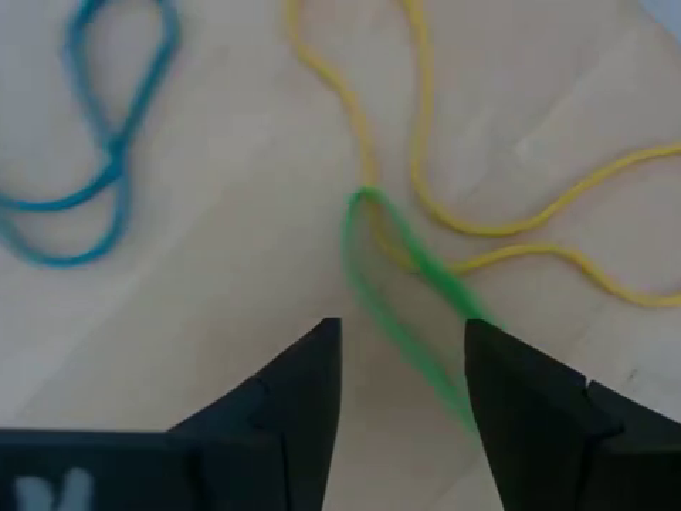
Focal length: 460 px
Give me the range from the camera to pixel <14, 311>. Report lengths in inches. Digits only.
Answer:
4.9
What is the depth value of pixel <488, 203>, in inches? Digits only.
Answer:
4.6
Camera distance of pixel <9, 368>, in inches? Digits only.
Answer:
4.9
